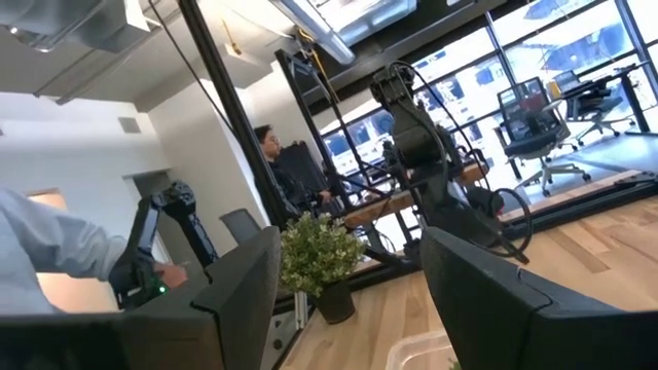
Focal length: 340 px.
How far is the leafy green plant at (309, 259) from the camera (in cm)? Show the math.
Real size ≈ 15.1 cm
Endpoints: (287, 288), (338, 225)
Size in pixels = sqrt((338 - 287)^2 + (288 - 225)^2) = 81 px
Distance from the camera = focal length * real size / size in pixels = 340 * 15.1 / 81 = 63.4 cm
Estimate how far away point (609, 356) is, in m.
0.047
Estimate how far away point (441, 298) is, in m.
0.093
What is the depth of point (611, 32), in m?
3.786
